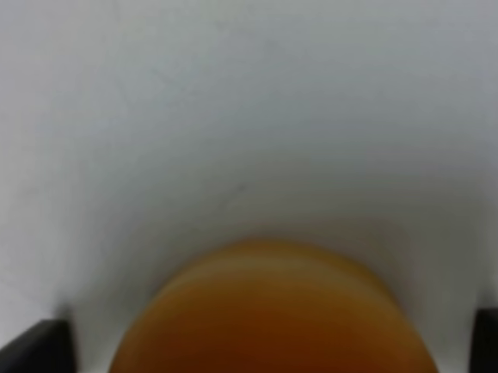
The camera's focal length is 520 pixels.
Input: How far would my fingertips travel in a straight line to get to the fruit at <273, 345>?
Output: 0.032 m
